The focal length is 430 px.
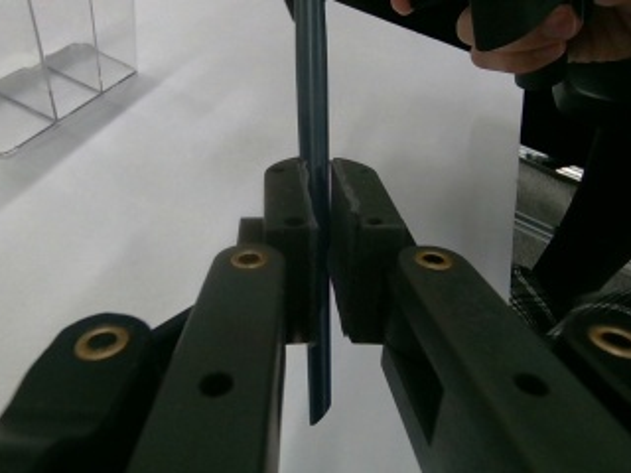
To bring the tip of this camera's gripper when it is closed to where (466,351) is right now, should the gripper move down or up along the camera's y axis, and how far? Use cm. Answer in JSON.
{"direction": "down", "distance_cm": 2.0}

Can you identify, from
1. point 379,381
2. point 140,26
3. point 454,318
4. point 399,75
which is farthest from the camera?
point 399,75

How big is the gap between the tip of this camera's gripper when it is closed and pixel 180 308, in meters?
0.12

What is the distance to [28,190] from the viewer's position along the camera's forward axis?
0.735ft

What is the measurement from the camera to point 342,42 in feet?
1.42

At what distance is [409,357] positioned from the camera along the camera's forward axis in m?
0.08

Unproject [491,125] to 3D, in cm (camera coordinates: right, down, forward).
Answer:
(16.0, -10.2, 39.9)

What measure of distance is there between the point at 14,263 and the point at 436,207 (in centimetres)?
25.4

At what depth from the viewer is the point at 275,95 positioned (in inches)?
13.44

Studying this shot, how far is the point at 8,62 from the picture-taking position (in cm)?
21.0

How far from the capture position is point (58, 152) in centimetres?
24.6

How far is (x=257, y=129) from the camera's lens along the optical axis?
1.008ft

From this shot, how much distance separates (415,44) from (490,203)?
24.2cm

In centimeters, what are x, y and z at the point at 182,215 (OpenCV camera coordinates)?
(-7.6, -1.2, 24.0)

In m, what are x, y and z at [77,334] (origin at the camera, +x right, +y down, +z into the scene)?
(-0.035, 0.015, 0.061)

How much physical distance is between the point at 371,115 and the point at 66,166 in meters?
0.23

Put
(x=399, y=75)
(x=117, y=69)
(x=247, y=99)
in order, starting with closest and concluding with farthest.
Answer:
(x=117, y=69)
(x=247, y=99)
(x=399, y=75)

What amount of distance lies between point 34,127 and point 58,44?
0.05 meters

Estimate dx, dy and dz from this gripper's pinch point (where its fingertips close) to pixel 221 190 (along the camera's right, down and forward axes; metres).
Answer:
(-0.057, -0.024, 0.153)

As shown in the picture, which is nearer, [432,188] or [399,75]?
[432,188]

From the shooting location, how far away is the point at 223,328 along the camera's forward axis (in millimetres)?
62

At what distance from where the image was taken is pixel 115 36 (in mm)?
277

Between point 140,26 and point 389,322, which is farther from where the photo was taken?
point 140,26

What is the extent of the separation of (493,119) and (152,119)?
0.30m

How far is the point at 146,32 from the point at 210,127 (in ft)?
0.44

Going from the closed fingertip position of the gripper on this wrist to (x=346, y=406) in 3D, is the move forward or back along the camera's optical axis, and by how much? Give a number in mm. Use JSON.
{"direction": "forward", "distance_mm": 88}

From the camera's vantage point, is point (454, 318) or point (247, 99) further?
point (247, 99)
